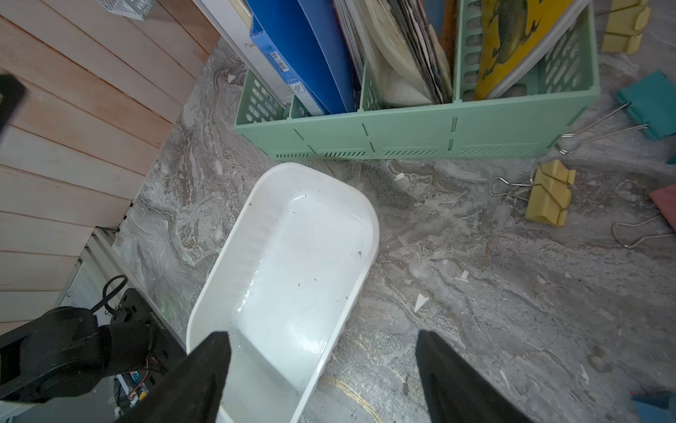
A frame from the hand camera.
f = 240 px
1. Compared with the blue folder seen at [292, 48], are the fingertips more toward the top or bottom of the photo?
Bottom
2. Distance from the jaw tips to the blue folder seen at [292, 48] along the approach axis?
About 16.6cm
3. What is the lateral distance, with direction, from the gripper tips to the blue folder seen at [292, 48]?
Left: 2.8cm
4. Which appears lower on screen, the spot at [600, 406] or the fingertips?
The spot at [600, 406]
